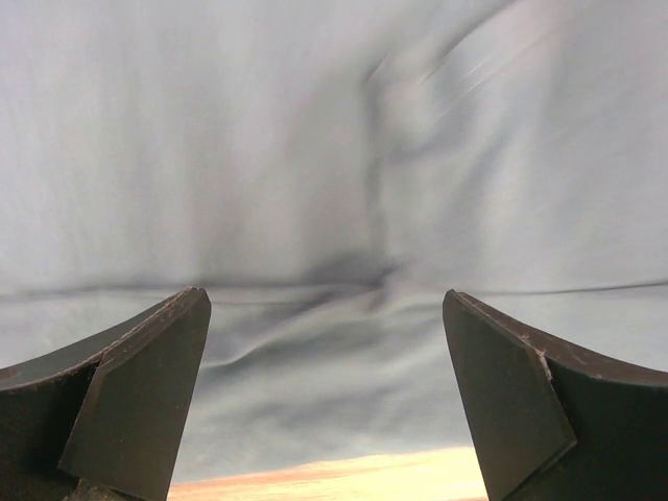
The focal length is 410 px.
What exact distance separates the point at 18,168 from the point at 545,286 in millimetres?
296

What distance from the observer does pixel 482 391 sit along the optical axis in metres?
0.12

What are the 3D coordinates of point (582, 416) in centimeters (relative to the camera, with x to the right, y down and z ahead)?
(4.3, 2.8, 7.0)

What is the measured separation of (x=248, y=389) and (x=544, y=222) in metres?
0.18

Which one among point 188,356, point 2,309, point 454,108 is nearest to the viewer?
point 188,356

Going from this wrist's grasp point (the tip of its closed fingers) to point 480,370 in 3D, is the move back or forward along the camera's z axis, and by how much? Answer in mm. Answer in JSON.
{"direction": "back", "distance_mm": 32}

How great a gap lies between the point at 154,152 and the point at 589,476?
22.7cm

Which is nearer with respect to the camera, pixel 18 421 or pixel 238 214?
pixel 18 421

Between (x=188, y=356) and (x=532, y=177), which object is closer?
(x=188, y=356)

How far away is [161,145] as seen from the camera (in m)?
0.22

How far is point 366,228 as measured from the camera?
0.22m

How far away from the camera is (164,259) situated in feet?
0.74

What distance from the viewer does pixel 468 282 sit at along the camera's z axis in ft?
0.72

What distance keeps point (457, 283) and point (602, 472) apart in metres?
0.15

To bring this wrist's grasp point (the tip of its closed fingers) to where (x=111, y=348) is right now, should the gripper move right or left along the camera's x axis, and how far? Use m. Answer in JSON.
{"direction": "left", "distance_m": 0.047}

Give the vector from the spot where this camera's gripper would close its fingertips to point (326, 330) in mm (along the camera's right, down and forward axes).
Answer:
(-1, 24, 74)

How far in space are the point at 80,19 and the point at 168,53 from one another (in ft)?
0.17

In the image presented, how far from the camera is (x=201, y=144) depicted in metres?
0.22

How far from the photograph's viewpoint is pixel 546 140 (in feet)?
0.70

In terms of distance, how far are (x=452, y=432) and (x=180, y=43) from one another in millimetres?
259

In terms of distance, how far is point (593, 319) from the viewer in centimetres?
21.9

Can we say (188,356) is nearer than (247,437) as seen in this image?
Yes

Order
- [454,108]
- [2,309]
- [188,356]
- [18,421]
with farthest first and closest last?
[2,309] > [454,108] > [188,356] > [18,421]

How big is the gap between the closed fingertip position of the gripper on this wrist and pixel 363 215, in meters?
0.08

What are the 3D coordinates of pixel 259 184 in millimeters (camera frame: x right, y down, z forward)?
(-41, -37, 220)

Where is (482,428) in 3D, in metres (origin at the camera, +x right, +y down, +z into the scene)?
(0.042, 0.050, 0.115)

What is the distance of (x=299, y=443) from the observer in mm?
229
